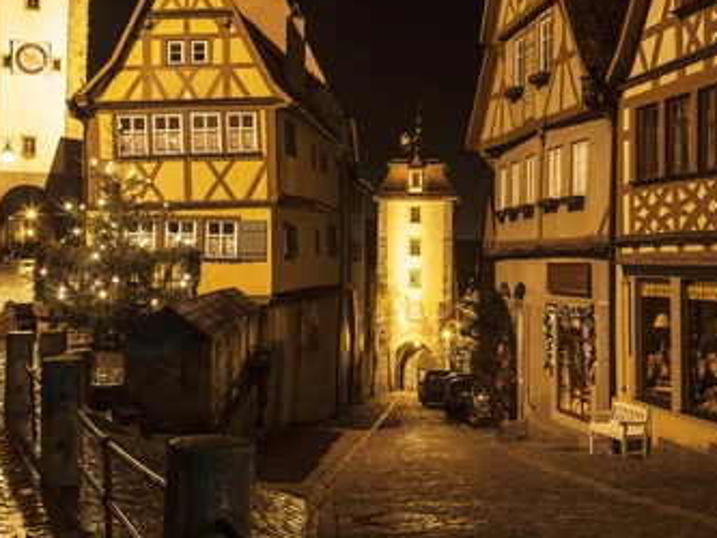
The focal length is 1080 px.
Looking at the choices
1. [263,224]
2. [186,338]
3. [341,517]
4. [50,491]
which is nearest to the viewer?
[50,491]

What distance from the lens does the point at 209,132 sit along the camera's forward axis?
29.0m

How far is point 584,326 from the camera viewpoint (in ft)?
67.7

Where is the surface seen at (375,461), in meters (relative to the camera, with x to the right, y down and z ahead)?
(0.28, 3.18, 18.08)

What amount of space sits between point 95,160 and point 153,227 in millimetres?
2374

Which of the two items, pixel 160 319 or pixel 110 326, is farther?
pixel 110 326

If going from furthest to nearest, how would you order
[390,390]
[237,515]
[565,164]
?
[390,390]
[565,164]
[237,515]

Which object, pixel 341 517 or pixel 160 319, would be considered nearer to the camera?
pixel 341 517

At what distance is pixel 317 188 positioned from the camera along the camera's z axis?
34043 millimetres

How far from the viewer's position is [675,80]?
56.8 ft

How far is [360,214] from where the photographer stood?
47.2 metres

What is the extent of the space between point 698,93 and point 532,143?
6.76 metres

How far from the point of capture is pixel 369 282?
189 ft

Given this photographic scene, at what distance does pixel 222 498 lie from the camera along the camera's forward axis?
465 cm

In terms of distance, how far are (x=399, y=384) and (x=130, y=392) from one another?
2151 inches

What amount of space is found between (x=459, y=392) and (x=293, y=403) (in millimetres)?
5903

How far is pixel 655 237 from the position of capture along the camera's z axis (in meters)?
17.8

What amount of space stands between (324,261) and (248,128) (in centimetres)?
760

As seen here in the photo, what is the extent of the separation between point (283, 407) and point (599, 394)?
10.6 m

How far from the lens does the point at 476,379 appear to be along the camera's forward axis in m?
28.6

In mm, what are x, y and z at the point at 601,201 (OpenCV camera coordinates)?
(4482, -1252, 19886)

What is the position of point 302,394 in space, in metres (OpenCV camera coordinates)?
(-1.70, 3.80, 33.03)

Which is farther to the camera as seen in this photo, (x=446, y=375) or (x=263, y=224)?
(x=446, y=375)
